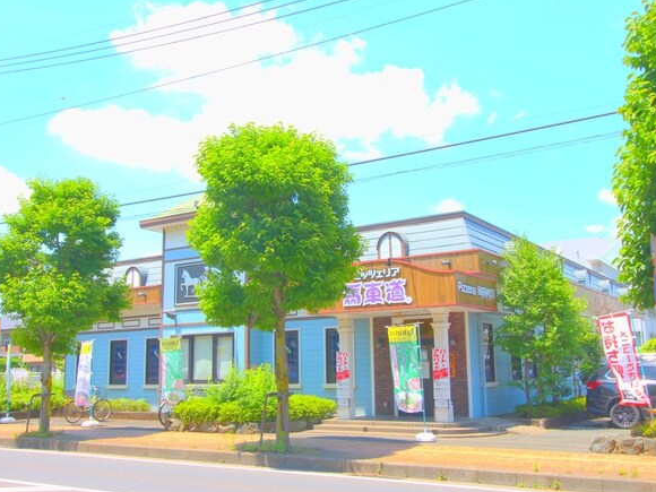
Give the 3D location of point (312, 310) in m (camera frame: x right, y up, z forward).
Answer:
(-0.31, -1.29, 14.17)

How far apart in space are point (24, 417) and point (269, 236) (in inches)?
611

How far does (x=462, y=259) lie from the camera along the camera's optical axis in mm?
20292

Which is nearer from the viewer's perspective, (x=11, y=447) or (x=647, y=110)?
(x=647, y=110)

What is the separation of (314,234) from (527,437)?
7.70m

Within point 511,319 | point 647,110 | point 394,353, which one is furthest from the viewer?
point 511,319

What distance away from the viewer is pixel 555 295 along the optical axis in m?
19.5

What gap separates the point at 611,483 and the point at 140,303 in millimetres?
20753

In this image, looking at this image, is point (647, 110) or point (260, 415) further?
point (260, 415)

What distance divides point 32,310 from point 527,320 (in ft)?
42.0

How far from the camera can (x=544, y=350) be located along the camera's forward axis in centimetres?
1934

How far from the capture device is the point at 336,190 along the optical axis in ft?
46.0

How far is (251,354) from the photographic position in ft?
77.9

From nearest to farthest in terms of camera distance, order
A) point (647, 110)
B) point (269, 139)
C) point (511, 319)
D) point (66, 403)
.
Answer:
1. point (647, 110)
2. point (269, 139)
3. point (511, 319)
4. point (66, 403)

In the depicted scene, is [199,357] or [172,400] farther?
[199,357]

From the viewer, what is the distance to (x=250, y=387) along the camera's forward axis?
1819cm

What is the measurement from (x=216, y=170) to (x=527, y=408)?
38.7ft

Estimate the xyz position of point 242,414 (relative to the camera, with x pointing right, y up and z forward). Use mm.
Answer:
(-2110, -4164, 17445)

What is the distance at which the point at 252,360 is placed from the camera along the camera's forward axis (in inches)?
935

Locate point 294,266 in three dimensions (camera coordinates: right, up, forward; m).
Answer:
(-0.61, -0.37, 13.01)

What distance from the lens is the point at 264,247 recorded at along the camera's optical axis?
13.0m

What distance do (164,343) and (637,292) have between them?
13050 millimetres

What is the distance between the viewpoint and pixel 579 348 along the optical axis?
20.0m
